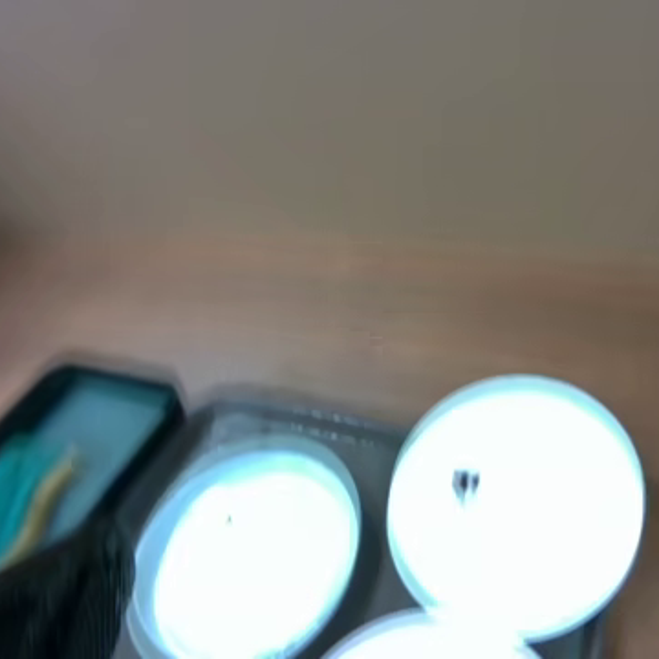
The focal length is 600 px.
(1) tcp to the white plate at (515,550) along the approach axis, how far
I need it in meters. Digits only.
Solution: 0.255
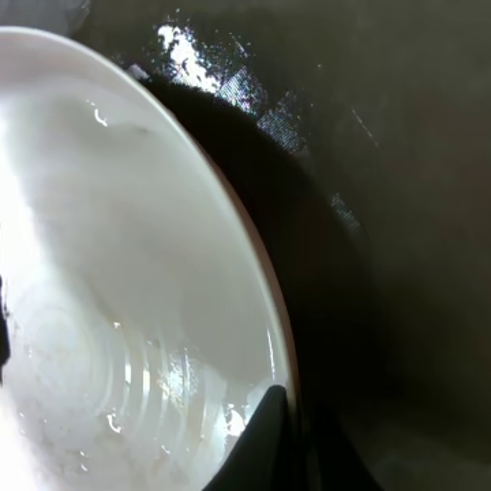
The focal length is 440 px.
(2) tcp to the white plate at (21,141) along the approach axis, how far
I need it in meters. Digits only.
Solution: 0.067
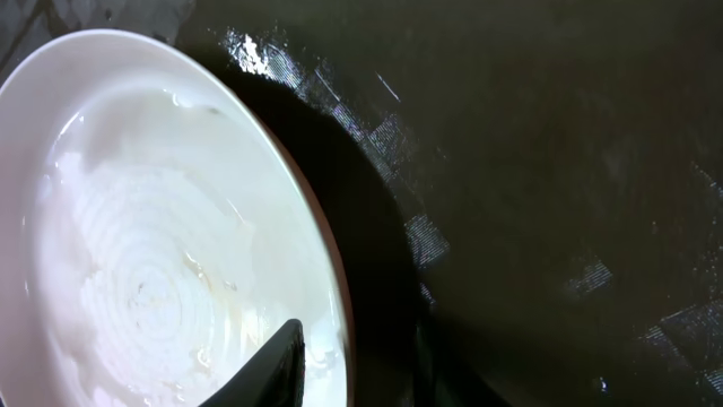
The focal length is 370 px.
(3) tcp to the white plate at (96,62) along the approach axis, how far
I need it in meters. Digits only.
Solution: 0.058
